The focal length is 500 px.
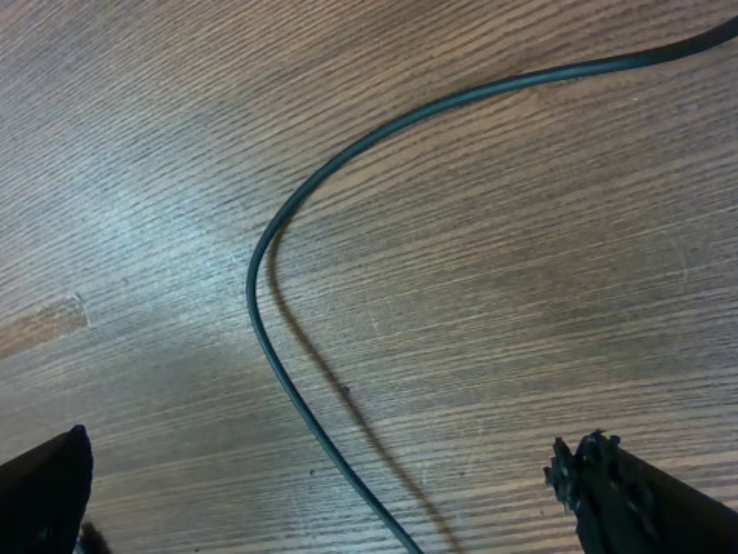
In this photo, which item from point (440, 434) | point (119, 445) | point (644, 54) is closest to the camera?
point (644, 54)

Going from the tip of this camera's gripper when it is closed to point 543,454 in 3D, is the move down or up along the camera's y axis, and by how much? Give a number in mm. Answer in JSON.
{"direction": "down", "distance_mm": 30}

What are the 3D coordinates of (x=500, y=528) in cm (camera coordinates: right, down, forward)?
(5.0, 9.6, 19.4)

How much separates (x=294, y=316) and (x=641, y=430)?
0.428 feet

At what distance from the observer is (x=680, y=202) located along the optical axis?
0.160 metres

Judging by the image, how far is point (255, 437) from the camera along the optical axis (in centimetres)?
21.6

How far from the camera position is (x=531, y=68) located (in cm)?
16.4

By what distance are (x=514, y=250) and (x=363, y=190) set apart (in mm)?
58

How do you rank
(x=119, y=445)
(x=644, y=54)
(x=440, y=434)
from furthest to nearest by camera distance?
(x=119, y=445)
(x=440, y=434)
(x=644, y=54)

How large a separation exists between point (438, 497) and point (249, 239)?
0.127 m

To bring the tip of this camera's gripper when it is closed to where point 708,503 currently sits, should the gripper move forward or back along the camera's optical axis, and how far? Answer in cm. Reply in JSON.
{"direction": "back", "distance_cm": 2.4}

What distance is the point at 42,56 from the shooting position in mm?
214

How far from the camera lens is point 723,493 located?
17.2 cm

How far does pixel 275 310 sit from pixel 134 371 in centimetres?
8.3

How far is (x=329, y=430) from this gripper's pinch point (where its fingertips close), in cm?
11.5

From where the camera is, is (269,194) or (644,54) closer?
(644,54)

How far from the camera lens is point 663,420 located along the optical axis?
6.79 inches

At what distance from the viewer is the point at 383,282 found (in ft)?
0.621

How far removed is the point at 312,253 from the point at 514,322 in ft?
0.258

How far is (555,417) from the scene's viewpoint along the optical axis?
18.1 centimetres

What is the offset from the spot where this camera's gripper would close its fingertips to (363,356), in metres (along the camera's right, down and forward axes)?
(0.005, -0.003, 0.102)

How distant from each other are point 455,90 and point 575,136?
0.137 ft

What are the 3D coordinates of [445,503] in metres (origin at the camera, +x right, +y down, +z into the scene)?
(0.030, 0.089, 0.198)

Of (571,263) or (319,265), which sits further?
(319,265)

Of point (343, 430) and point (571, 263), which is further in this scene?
point (343, 430)

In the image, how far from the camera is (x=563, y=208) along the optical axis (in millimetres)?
169

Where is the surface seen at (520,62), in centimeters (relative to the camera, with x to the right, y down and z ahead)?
(4.9, -7.0, 16.5)
